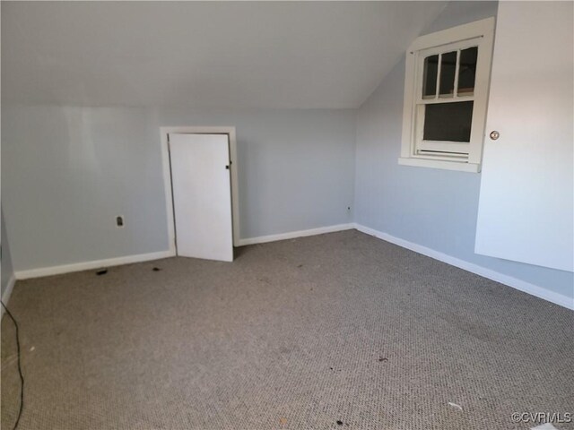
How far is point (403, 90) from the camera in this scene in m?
3.66

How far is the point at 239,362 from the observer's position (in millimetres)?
2109

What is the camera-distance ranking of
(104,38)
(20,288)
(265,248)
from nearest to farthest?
(104,38) < (20,288) < (265,248)

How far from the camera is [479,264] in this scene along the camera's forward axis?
10.5 feet

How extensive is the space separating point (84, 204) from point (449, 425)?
303 centimetres

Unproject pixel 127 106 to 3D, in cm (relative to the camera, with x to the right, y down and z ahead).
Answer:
(-131, -90, 330)

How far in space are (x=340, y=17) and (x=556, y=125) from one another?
1615 millimetres

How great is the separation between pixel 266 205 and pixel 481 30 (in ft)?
7.61

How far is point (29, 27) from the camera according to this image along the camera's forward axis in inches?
91.9

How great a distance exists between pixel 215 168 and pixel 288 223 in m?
1.09

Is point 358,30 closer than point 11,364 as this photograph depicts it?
No

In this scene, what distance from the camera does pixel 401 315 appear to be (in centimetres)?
258

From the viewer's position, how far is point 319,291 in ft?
9.62

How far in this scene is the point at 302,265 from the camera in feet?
11.3

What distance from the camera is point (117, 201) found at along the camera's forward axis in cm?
342

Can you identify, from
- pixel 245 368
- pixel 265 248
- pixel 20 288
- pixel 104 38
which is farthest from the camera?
pixel 265 248

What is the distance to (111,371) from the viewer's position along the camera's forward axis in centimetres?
204

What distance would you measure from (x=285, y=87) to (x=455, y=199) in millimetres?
1743

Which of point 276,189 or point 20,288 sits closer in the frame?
point 20,288

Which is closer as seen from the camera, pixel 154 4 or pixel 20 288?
pixel 154 4

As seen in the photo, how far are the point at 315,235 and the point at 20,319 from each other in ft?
8.84

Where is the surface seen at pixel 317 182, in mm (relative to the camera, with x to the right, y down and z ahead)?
(327, -346, 4242)

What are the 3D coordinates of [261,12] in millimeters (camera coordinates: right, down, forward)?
(-172, -1357, 2689)
